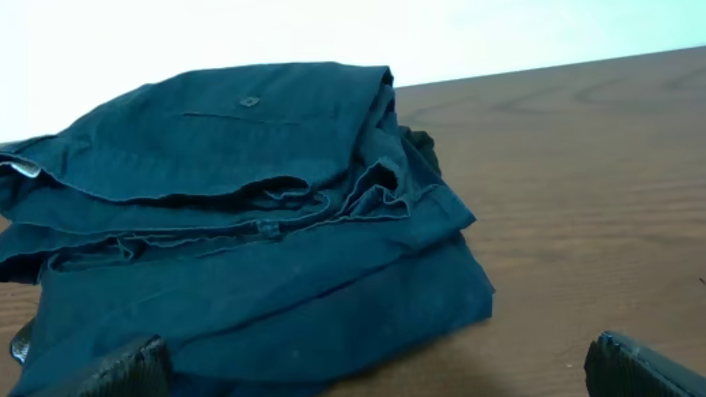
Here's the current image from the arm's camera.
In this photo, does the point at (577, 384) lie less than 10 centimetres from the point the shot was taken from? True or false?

false

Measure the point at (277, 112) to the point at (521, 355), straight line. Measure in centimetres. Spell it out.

twenty-three centimetres

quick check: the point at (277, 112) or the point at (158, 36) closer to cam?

the point at (277, 112)

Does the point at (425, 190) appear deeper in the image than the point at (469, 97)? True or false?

false

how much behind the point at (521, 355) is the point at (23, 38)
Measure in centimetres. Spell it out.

twenty-nine centimetres

